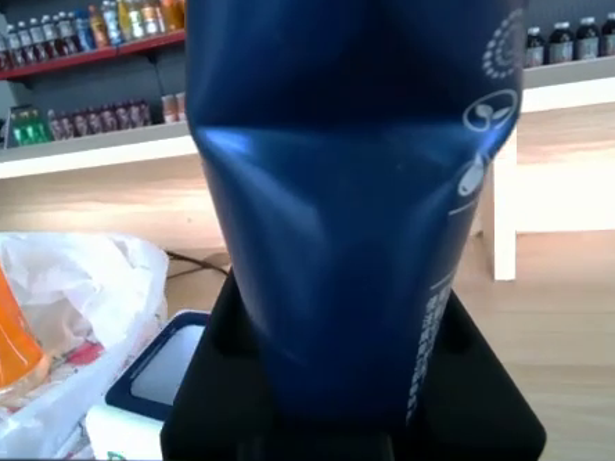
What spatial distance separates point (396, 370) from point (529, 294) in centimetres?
41.7

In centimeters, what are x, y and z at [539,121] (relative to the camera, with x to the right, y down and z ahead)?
(23.5, -11.1, 47.2)

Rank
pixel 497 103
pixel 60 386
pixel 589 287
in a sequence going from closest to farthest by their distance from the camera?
pixel 497 103, pixel 60 386, pixel 589 287

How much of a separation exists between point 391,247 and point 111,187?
0.677m

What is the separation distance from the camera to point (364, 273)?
0.174 ft

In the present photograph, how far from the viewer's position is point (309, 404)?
0.067 metres

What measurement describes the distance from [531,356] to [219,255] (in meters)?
0.403

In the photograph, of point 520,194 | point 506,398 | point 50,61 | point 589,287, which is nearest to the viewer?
point 506,398

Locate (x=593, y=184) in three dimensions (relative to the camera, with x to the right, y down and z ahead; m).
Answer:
(0.300, -0.048, 0.489)

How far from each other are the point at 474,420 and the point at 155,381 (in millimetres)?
274

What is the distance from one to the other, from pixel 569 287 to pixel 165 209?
50.5 centimetres

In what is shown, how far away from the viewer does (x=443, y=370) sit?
79mm

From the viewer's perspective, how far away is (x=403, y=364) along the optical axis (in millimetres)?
63

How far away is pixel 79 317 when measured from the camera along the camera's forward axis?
47.9 cm

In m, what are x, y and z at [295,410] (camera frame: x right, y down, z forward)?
(-0.002, 0.028, 0.069)

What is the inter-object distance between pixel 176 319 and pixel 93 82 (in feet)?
7.145

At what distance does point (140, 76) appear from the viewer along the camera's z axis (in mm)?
2127

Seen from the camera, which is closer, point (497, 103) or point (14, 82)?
point (497, 103)

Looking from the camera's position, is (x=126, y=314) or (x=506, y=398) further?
(x=126, y=314)

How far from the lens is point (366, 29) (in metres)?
0.041

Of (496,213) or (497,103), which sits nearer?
(497,103)

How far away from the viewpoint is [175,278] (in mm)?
581

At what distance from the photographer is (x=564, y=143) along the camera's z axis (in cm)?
47.7
